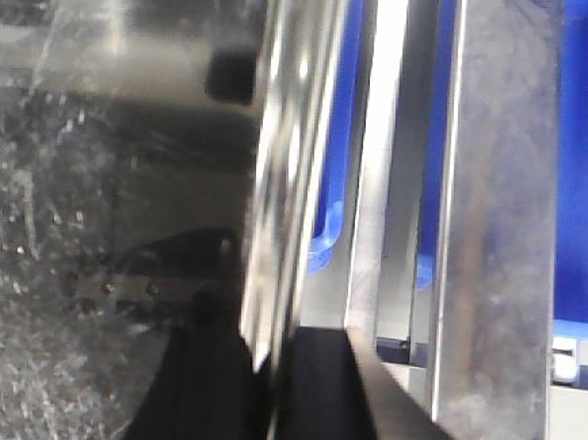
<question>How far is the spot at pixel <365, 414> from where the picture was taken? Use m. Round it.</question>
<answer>0.08 m.</answer>
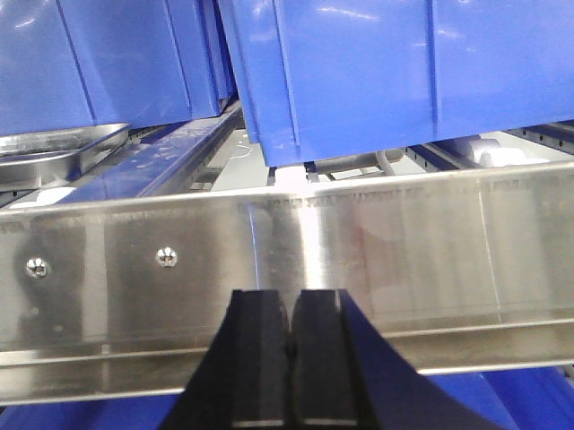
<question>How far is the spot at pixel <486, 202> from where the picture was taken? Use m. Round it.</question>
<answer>0.20 m.</answer>
